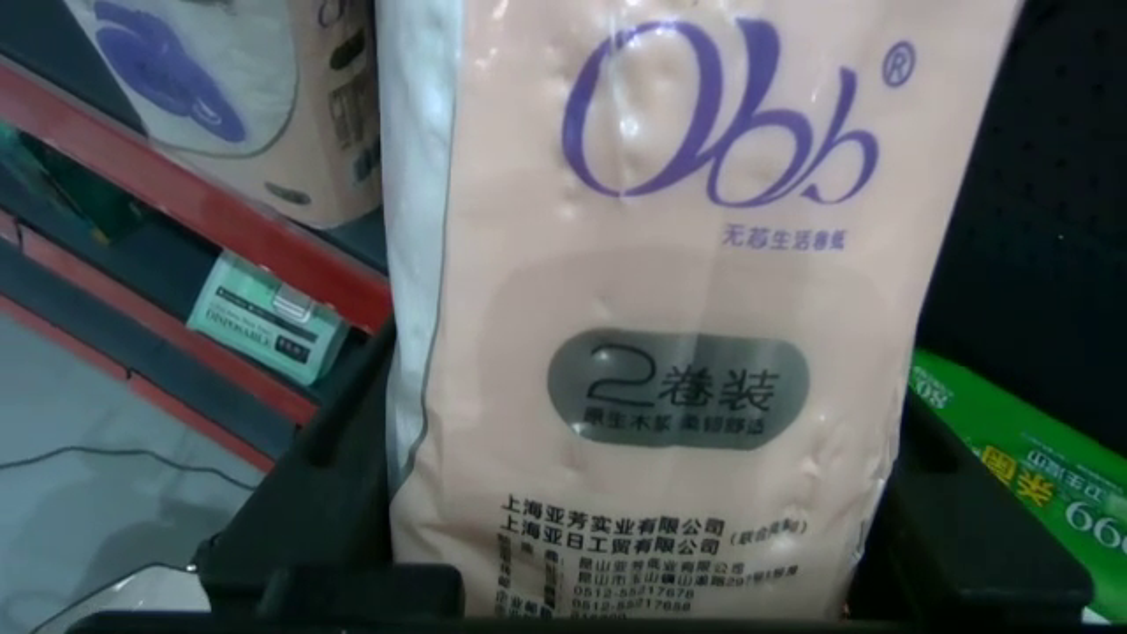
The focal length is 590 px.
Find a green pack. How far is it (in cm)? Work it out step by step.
Pixel: (252, 314)
Edges: (203, 287), (336, 353)
Apparent size = √((336 − 203)² + (353 − 287)²) = 148 px
Physical size ≈ 17.7 cm
Depth = focal length × physical size ÷ apparent size = 590 × 17.7 ÷ 148 = 70.6 cm
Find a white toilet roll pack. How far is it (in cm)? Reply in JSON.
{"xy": [243, 73], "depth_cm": 25.1}
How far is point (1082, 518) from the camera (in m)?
0.251
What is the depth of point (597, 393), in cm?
7.0
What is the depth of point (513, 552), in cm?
7.8
